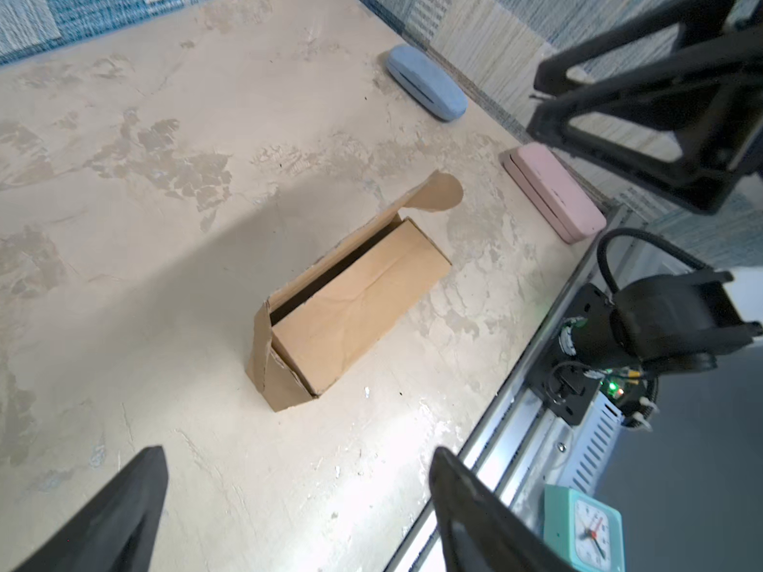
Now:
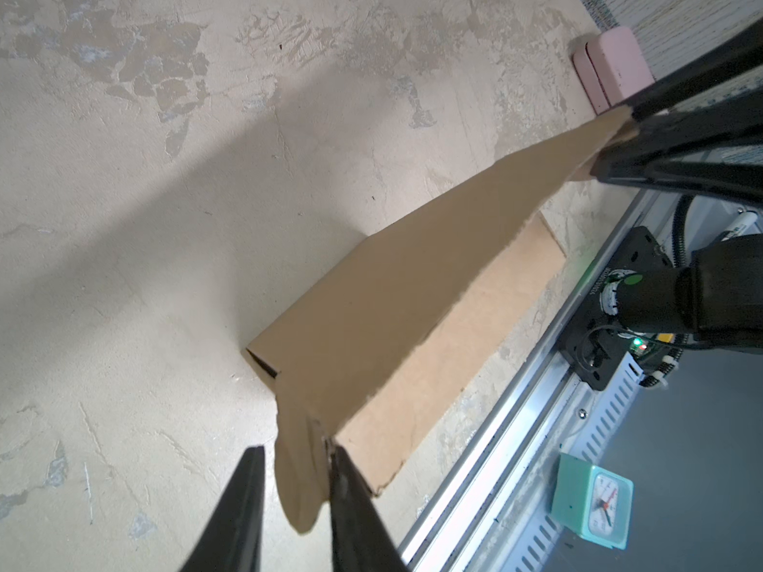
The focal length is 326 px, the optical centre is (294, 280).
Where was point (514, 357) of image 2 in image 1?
[484, 391]
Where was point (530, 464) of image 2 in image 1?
[515, 495]
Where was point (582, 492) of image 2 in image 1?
[564, 517]
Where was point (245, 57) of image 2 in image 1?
[256, 172]
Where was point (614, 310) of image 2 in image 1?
[573, 351]
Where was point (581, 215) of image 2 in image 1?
[531, 275]
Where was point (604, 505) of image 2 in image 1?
[592, 535]
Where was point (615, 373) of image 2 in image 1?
[589, 409]
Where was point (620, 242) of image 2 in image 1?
[573, 297]
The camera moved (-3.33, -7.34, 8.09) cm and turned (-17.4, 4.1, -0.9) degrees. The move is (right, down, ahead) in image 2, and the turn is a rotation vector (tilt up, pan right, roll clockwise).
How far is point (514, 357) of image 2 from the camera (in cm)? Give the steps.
In image 1: (484, 391)
Lens distortion: small
With the camera's turn undone = (484, 391) rotated by (17.4, -4.1, 0.9) degrees = (444, 288)
Disparity in x = 444 − 514 = -70 px
Pixels from centre = 444 − 294 = 150 px
Depth = (focal length × move right − pixels from centre × move ahead) ÷ disparity = (326 × (-3.33) − 150 × 8.09) ÷ (-70) = (-1085.58 − 1213.5) ÷ (-70) = -2299.08 ÷ (-70) = 32.8 cm
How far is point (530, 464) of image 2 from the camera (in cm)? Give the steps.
In image 1: (515, 495)
Lens distortion: small, but non-square pixels can throw off triangulation
Depth ≈ 32.9 cm
